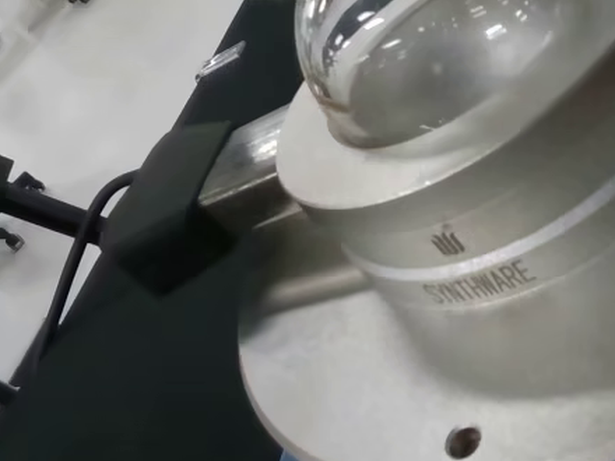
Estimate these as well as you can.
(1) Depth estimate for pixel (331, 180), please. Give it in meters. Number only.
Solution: 0.141
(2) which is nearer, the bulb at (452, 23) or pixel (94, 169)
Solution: bulb at (452, 23)
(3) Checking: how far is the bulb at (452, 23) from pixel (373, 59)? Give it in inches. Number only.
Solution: 0.5
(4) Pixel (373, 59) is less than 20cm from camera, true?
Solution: yes
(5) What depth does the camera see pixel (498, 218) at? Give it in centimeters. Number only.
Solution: 12.5
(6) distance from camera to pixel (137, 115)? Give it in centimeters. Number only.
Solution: 319.8
